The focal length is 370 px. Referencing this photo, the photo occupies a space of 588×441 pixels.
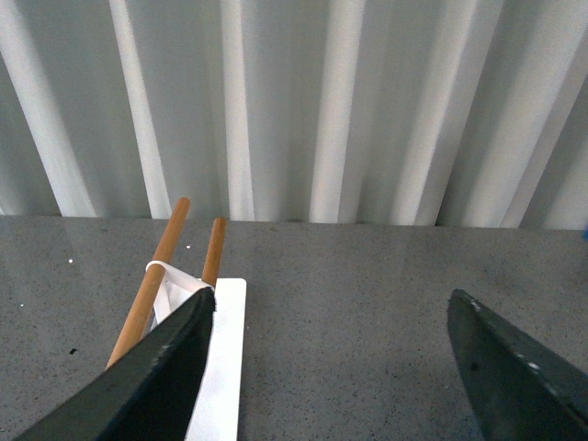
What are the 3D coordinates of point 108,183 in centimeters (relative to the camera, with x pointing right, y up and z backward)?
(-32.6, 7.6, -64.4)

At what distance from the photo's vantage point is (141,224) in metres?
0.634

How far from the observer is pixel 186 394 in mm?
82

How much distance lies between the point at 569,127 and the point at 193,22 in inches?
24.22

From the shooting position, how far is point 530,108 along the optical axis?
550 mm

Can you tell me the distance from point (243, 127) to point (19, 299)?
1.251 feet

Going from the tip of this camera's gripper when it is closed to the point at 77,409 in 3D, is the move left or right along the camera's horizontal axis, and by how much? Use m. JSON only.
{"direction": "left", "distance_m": 0.044}

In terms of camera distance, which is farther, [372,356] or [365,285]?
[365,285]

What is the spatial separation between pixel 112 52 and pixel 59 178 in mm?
231

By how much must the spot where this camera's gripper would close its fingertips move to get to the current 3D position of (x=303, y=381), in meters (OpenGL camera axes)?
(0.002, -0.143, -0.284)

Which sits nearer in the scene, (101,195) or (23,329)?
(23,329)

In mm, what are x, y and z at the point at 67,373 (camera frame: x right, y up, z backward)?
(-238, -155, -382)

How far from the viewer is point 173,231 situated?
36.0 centimetres

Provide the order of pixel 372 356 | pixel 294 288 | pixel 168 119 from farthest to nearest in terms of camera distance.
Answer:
1. pixel 168 119
2. pixel 294 288
3. pixel 372 356

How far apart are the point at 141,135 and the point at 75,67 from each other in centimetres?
13.1

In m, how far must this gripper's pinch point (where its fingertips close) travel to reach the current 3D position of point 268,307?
0.387

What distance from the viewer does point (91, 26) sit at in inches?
19.97

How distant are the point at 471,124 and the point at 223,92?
404 mm

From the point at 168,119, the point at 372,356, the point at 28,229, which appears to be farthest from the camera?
the point at 28,229

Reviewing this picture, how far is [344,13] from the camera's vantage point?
0.478 m

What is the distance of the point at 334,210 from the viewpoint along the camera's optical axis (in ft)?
2.134

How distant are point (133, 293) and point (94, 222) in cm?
22.0

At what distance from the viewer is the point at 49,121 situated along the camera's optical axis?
1.792 feet

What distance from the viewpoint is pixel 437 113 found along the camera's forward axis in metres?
0.557

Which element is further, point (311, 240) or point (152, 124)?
point (311, 240)

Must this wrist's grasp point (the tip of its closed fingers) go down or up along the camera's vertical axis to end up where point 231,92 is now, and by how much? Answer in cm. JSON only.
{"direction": "up", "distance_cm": 21.8}

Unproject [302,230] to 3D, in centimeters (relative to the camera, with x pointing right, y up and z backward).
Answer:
(1.6, -0.7, -64.5)
